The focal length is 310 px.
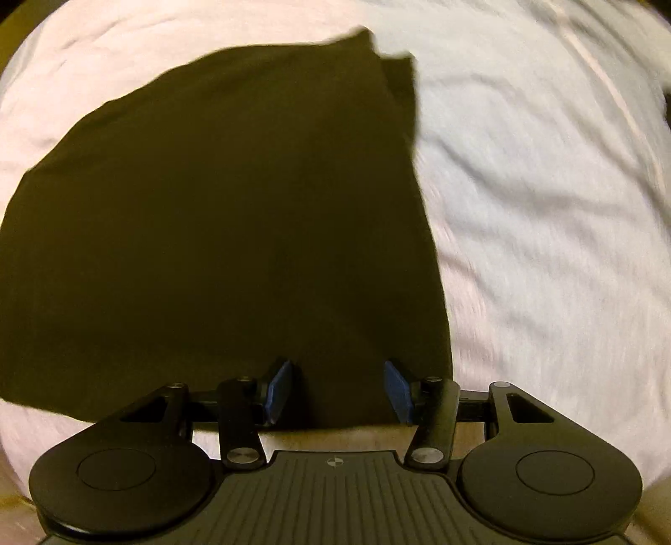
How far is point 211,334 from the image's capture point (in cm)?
14.7

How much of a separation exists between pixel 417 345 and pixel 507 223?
0.09 meters

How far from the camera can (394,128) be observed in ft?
0.53

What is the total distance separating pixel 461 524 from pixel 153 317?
166 millimetres

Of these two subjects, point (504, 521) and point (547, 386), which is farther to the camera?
point (547, 386)

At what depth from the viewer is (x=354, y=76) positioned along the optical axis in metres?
0.17

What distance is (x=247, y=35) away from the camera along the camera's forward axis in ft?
0.76

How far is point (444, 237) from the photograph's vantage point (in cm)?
16.1

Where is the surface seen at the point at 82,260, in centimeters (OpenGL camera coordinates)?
(-17.0, 1.9, -16.3)

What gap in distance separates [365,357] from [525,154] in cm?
17.1

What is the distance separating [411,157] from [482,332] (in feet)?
0.34

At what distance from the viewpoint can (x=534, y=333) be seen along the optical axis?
5.75 inches

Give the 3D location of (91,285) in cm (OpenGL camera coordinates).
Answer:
(-15.5, 0.2, -15.8)

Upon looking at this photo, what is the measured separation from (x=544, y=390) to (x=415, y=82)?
0.730ft

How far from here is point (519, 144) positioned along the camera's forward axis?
0.553ft

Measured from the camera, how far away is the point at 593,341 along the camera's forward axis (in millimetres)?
141

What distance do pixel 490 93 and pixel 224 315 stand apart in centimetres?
23.8

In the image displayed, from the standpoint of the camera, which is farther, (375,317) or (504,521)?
(375,317)

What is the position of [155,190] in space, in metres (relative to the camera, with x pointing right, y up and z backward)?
(-0.110, 0.062, -0.167)

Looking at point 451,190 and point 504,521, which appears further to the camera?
point 451,190

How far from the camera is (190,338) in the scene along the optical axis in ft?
0.48
